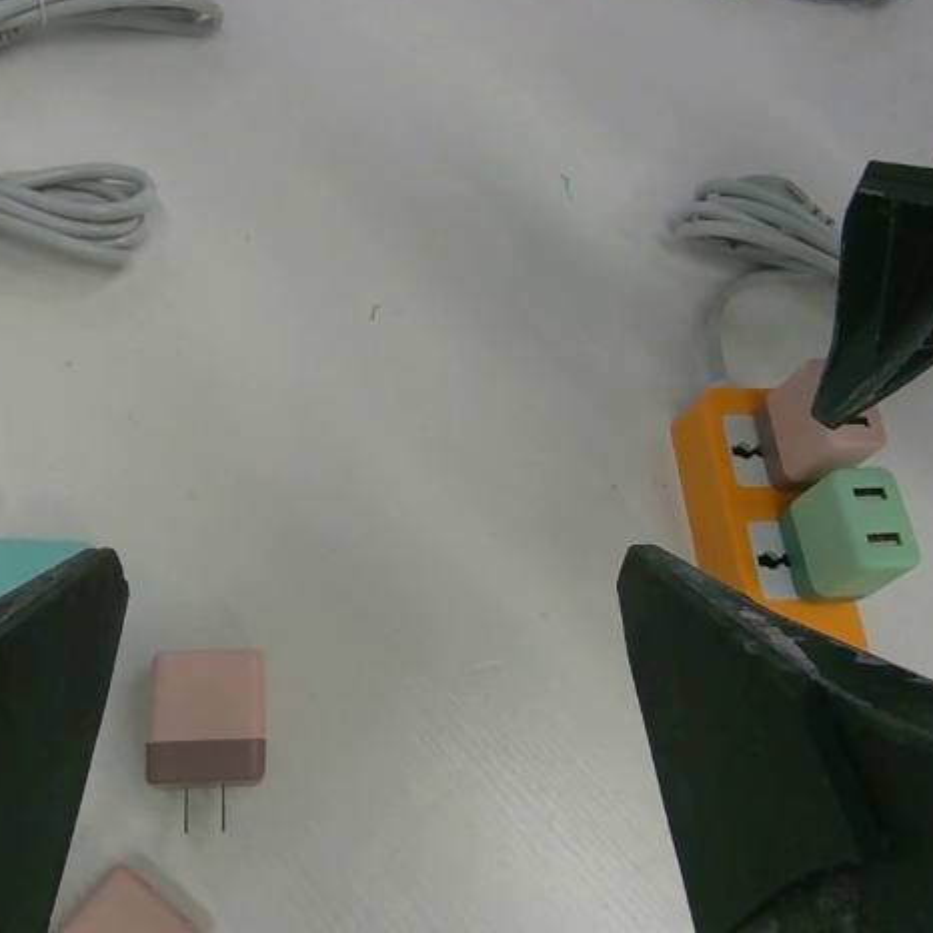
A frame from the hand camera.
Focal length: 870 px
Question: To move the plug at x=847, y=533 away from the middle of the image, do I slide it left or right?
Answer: Right.

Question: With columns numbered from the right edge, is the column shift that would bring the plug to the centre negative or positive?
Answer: Positive.

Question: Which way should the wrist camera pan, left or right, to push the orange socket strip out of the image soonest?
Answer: Left.

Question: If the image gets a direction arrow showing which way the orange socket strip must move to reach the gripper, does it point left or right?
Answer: Left.

